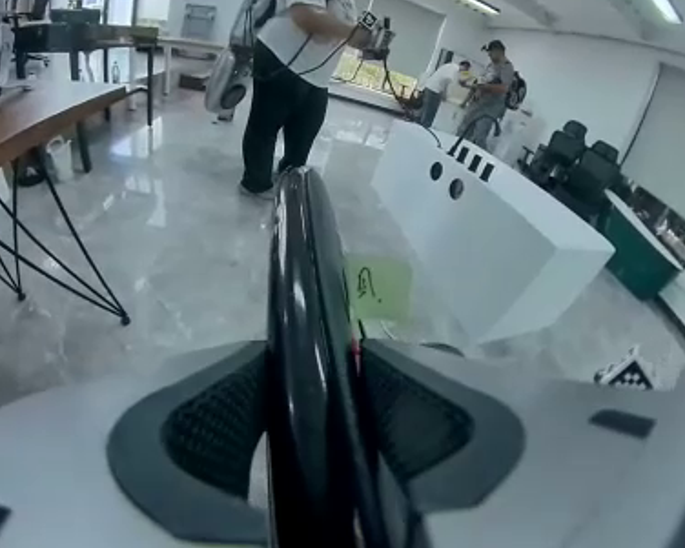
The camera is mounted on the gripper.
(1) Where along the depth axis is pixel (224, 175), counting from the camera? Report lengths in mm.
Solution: ~1616 millimeters
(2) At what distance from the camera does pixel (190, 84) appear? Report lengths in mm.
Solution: ~2873 millimeters
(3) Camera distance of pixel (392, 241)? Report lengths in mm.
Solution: ~1652 millimeters
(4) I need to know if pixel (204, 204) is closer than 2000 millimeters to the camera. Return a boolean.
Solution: true
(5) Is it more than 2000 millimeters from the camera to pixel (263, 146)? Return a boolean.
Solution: false
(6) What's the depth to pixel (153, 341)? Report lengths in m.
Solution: ~0.797 meters
